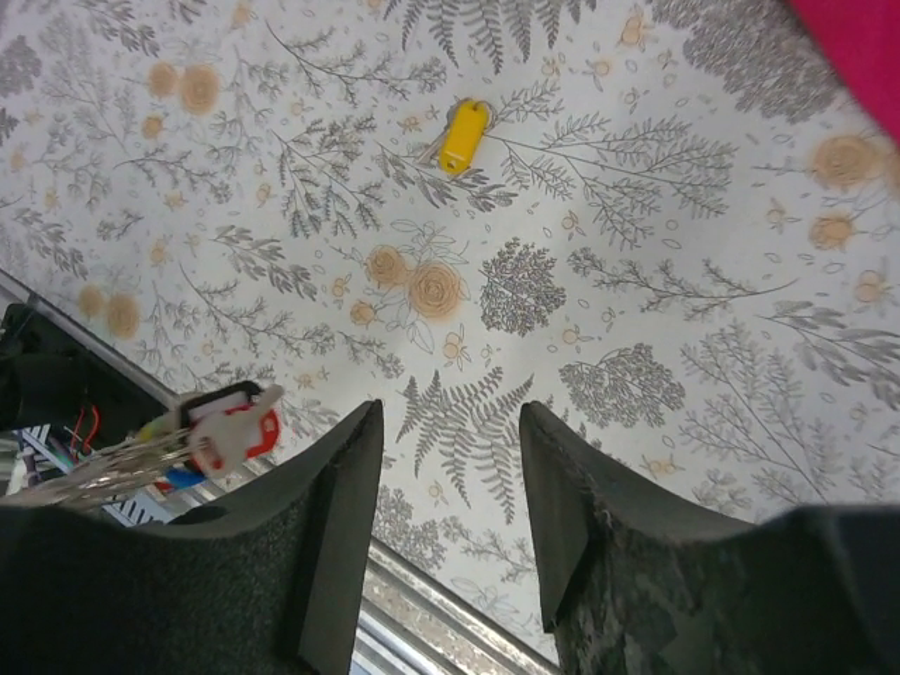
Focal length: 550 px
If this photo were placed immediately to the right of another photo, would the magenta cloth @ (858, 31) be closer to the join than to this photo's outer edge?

no

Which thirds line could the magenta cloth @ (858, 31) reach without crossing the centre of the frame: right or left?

right

